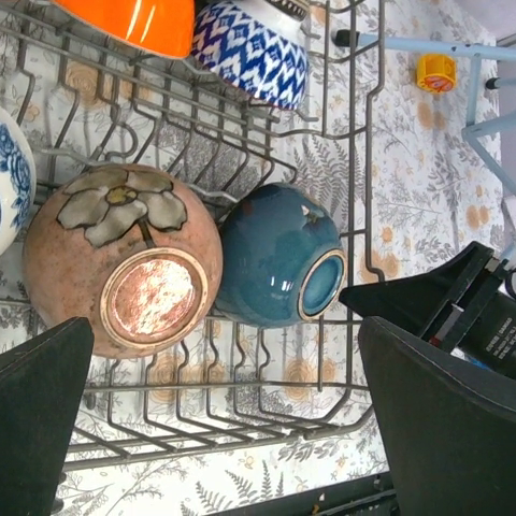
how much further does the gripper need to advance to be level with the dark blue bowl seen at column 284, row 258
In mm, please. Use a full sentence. For the fingertips to be even with the dark blue bowl seen at column 284, row 258, the arm must advance 134 millimetres.
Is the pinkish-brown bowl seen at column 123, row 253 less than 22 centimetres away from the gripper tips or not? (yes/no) yes
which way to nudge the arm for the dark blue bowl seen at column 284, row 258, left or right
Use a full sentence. With respect to the fingers, the dark blue bowl seen at column 284, row 258 is located on the right.
